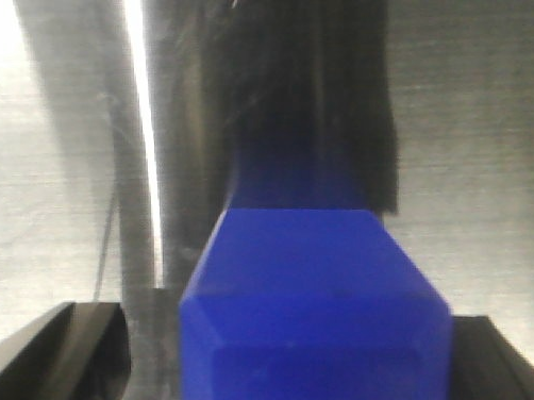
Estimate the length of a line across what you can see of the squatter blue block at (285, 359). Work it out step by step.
Real size ≈ 4.4 cm
Opposite edges: (182, 359), (447, 359)
Size in the image = 447 - 182 = 265 px
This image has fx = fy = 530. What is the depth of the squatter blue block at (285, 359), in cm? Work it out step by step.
Distance = focal length · real size / size in the image = 530 · 4.4 / 265 = 8.8 cm
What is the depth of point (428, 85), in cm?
13.7
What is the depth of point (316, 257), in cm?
10.4
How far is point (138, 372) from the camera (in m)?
0.161
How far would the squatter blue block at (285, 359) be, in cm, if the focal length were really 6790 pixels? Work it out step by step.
Distance = focal length · real size / size in the image = 6790 · 4.4 / 265 = 112.7 cm
